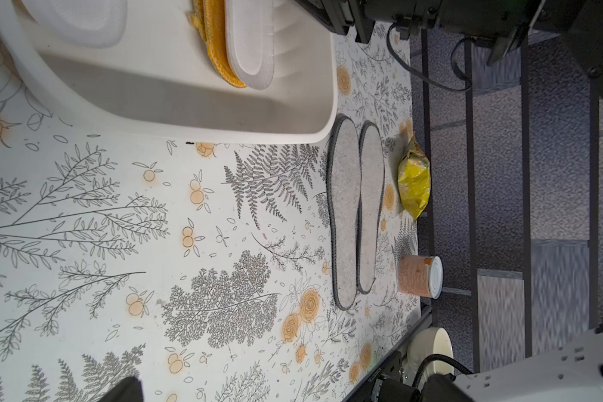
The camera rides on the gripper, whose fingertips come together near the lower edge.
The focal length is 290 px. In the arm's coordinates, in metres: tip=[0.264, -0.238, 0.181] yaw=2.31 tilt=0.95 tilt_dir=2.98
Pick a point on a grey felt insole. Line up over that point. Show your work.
Grey felt insole: at (368, 141)
Going straight down, the gripper lands at: (109, 312)
Error right in the image ≈ 0.364 m
Error up in the image ≈ 0.197 m
Image right, in the arm's axes = (cos(yaw), sin(yaw)) = (cos(2.31), sin(2.31)) = (-0.674, 0.739)
Image up, in the arm's axes = (-sin(yaw), cos(yaw)) = (-0.739, -0.674)
Move = error right × image right + error up × image up = 0.364 × (-0.674, 0.739) + 0.197 × (-0.739, -0.674) = (-0.391, 0.136) m
Target = tip + move = (0.264, -0.238) + (-0.391, 0.136) = (-0.127, -0.102) m
Distance to move = √((-0.391)² + 0.136²) = 0.414 m
Lined up already (within 0.02 m)? 0.414 ≥ 0.02, so no
